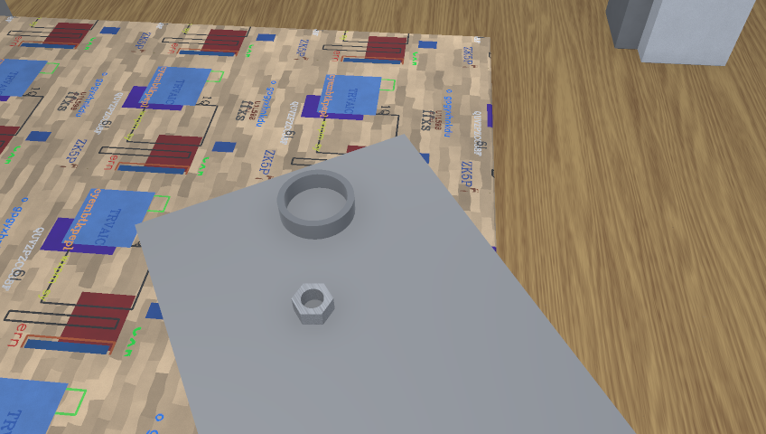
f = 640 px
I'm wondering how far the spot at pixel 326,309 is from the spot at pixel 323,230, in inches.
4
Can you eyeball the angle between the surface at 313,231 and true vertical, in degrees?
1
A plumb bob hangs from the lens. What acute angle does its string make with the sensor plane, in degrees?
49
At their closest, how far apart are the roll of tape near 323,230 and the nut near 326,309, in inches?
3
